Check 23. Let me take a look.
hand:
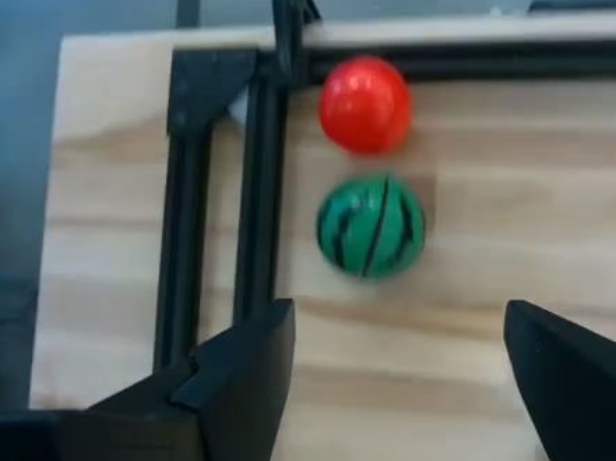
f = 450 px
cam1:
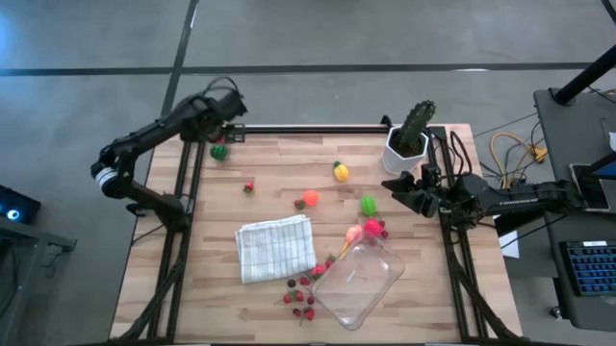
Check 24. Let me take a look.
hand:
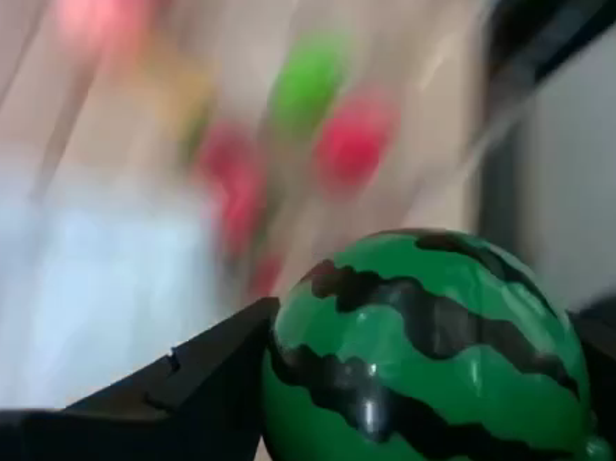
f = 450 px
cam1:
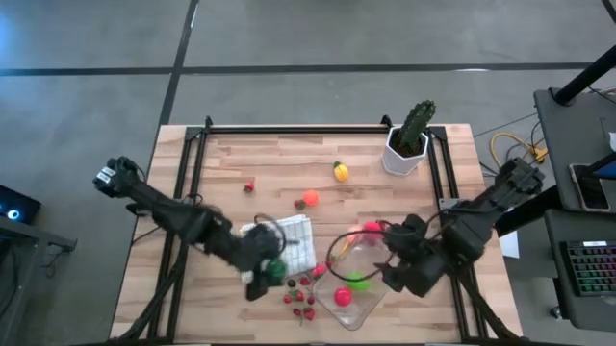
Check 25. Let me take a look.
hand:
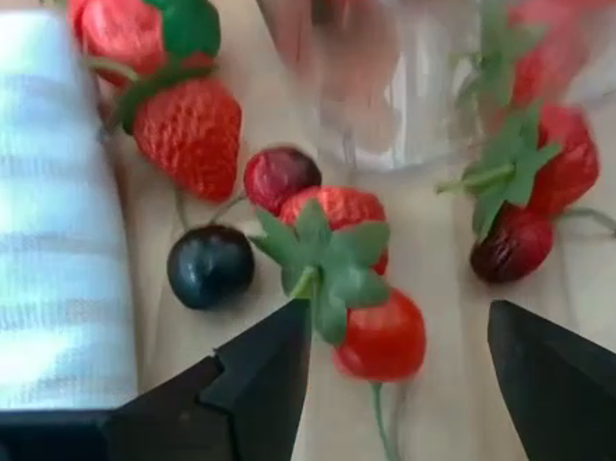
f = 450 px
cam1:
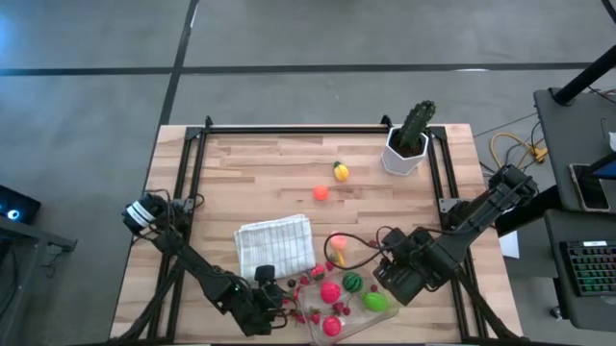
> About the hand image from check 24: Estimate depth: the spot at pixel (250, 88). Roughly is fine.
approximately 15 inches
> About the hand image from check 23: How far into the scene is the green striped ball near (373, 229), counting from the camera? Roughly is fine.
approximately 9 inches
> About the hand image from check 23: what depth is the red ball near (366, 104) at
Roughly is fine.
approximately 10 inches
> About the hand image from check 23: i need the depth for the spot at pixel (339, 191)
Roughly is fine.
approximately 10 inches
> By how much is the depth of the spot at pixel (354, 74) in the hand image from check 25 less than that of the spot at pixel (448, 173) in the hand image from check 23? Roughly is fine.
4 inches
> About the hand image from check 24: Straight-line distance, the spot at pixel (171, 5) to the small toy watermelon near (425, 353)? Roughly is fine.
approximately 16 inches
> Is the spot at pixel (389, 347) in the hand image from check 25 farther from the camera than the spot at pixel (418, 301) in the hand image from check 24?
yes
